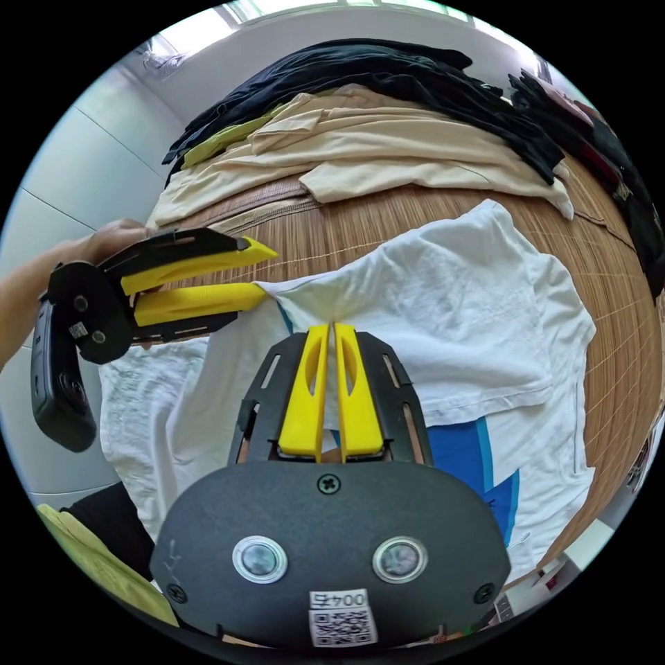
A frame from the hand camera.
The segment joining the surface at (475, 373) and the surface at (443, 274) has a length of 10.3 centimeters.
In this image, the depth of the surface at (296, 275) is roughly 21.7 centimeters.
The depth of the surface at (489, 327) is 16.4 centimeters.
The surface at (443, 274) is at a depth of 17.2 centimeters.
